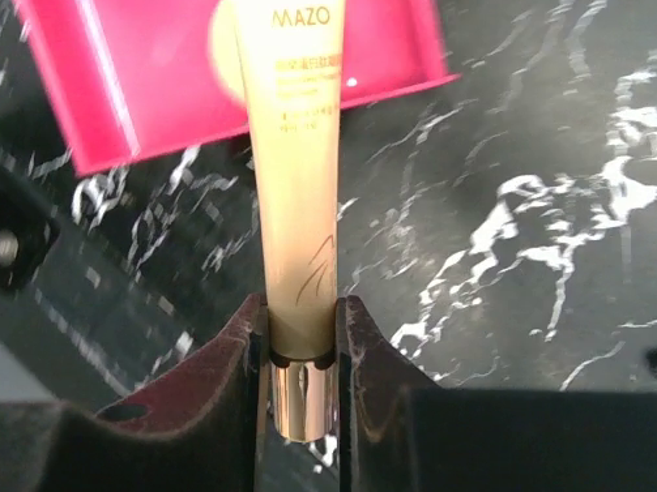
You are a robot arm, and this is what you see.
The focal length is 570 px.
Pick the farther one: point column 139, row 65 or point column 105, row 225.
=> Point column 105, row 225 is farther.
From the camera's point of view, is point column 546, row 59 more than 0.6 metres away? Return a boolean.
=> False
How far is point column 105, row 225 to point column 234, row 360?
=> Estimated: 0.308 metres.
Depth of point column 614, row 244 from the viewer?
=> The depth is 0.290 metres.
closer to camera: point column 234, row 360 or point column 68, row 315?
=> point column 234, row 360
What is the depth value of point column 461, row 127?
=> 0.300 metres from the camera.
Please estimate how far point column 139, row 65 lies from point column 461, row 127.
=> 0.167 metres
